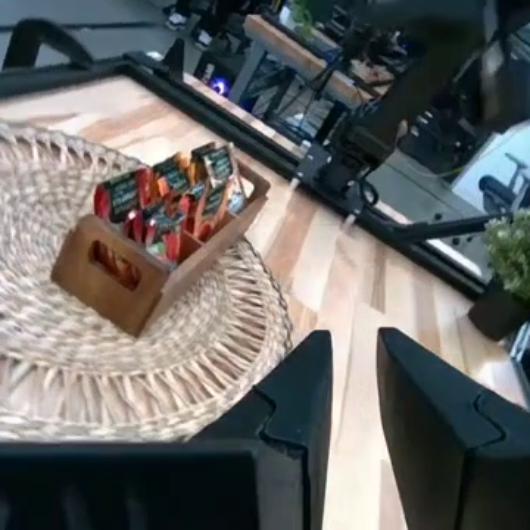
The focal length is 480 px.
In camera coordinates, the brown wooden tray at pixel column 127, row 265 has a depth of 0.329 metres.
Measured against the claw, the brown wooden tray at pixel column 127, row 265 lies left.
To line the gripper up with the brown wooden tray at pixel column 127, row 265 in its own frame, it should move 0.139 metres to the left and 0.054 metres down.
